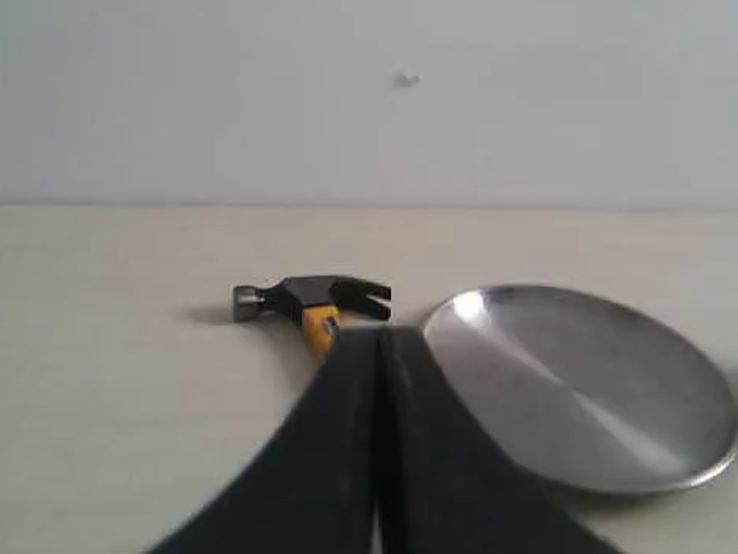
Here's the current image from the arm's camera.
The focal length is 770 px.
(1) how much distance between gripper fingers and the plate at 582,387
Solution: 41.2 cm
